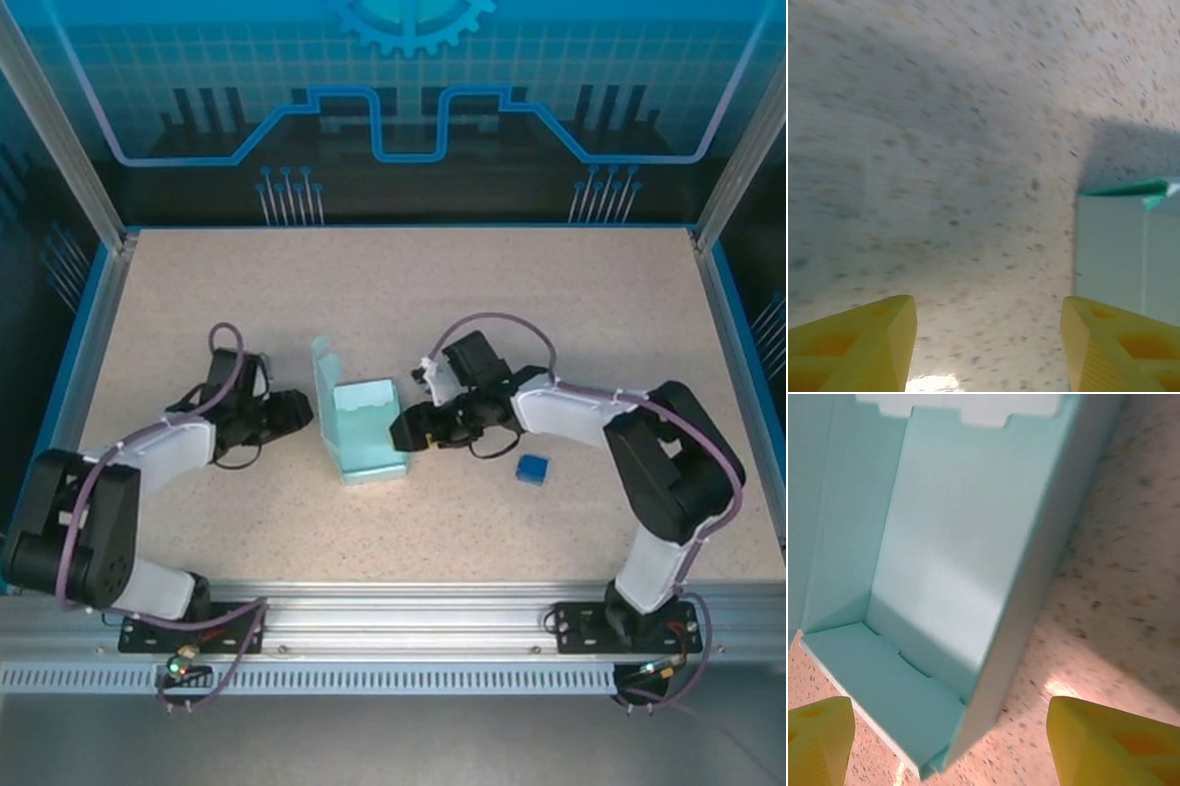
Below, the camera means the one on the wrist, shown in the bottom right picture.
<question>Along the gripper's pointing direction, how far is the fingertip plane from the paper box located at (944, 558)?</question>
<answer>about 3.0 in</answer>
